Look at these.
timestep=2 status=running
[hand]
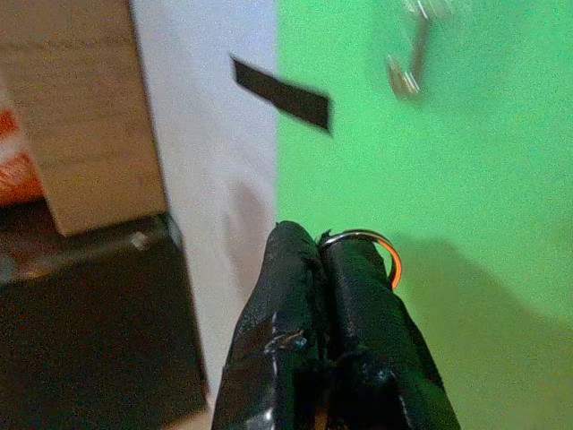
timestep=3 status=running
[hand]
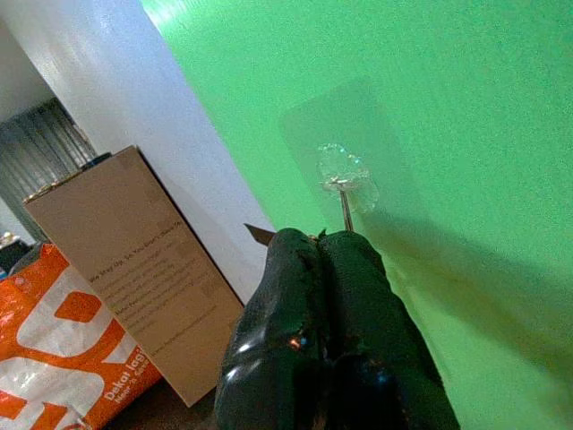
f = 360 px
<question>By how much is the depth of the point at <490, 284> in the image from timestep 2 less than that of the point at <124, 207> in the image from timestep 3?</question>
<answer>41.1 cm</answer>
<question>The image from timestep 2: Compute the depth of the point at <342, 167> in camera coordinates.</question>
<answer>17.7 cm</answer>
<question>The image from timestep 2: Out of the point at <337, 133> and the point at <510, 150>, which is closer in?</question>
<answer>the point at <510, 150></answer>
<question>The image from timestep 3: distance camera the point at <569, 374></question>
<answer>8.2 cm</answer>
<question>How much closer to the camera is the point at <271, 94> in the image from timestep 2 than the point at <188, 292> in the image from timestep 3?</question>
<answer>34.3 cm</answer>
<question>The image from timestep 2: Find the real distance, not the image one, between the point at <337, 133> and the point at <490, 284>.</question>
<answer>9.2 cm</answer>
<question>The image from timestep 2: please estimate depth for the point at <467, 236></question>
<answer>12.3 cm</answer>
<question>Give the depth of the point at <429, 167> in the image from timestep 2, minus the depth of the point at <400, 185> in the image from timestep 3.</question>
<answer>3.7 cm</answer>
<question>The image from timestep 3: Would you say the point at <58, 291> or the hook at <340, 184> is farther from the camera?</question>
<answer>the point at <58, 291></answer>
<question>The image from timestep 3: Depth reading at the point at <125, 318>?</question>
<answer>54.0 cm</answer>
